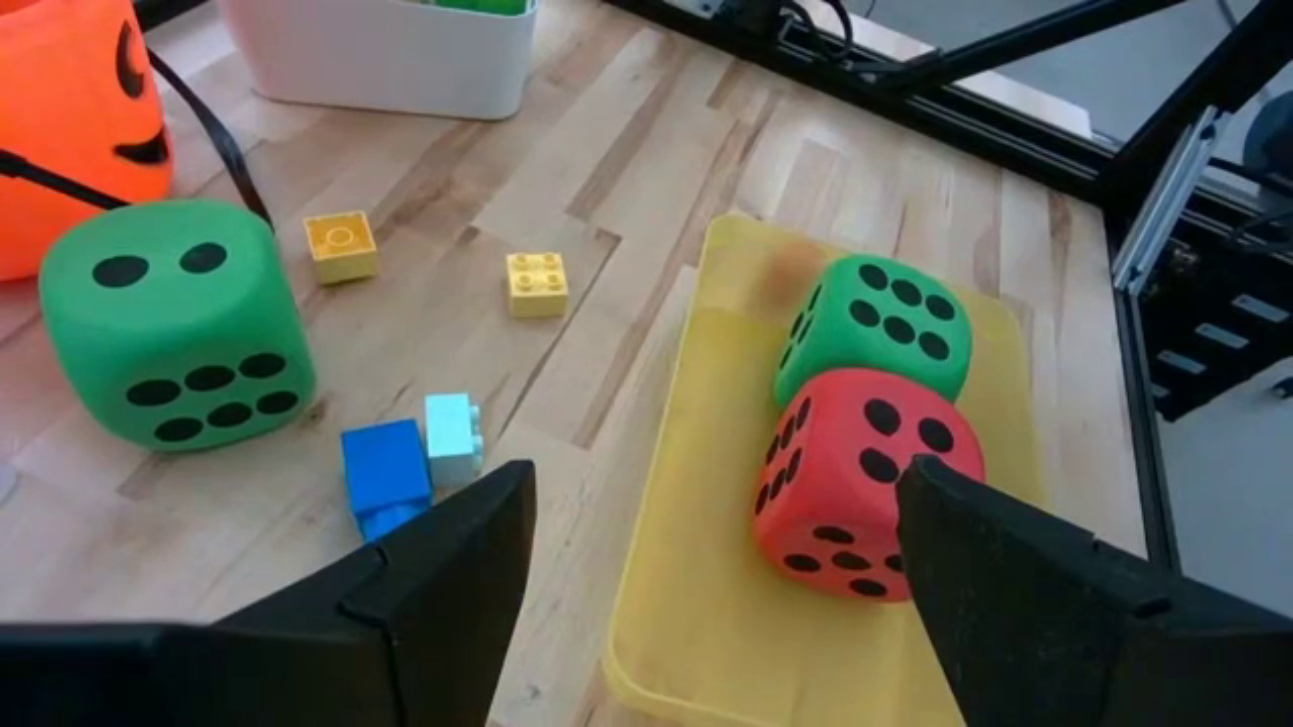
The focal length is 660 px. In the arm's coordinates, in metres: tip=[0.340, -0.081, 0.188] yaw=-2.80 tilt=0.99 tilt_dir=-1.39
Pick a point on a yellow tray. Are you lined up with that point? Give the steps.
Yellow tray: at (738, 649)
Spot straight below the gripper: (565, 693)
Offset right in the picture ≈ 0.077 m
Offset up in the picture ≈ 0.022 m
Picture right, in the arm's axes = (cos(yaw), sin(yaw)) = (cos(-2.80), sin(-2.80)) = (-0.942, -0.335)
Picture up, in the arm's axes = (-sin(yaw), cos(yaw)) = (0.335, -0.942)
Move = offset right × picture right + offset up × picture up = 0.077 × (-0.942, -0.335) + 0.022 × (0.335, -0.942) = (-0.065, -0.047) m
Target = tip + move = (0.340, -0.081) + (-0.065, -0.047) = (0.275, -0.128) m
Length of the move = √((-0.065)² + (-0.047)²) = 0.080 m
Lined up (within 0.02 m)? 0.080 ≥ 0.02, so no
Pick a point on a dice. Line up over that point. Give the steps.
Dice: at (176, 334)
Spot straight below the gripper: (565, 693)
Offset right in the picture ≈ -0.162 m
Offset up in the picture ≈ 0.102 m
Picture right, in the arm's axes = (cos(yaw), sin(yaw)) = (cos(-2.80), sin(-2.80)) = (-0.942, -0.335)
Picture up, in the arm's axes = (-sin(yaw), cos(yaw)) = (0.335, -0.942)
Move = offset right × picture right + offset up × picture up = -0.162 × (-0.942, -0.335) + 0.102 × (0.335, -0.942) = (0.187, -0.042) m
Target = tip + move = (0.340, -0.081) + (0.187, -0.042) = (0.527, -0.123) m
Length of the move = √(0.187² + (-0.042)²) = 0.192 m
Lined up already (within 0.02 m)? 0.192 ≥ 0.02, so no
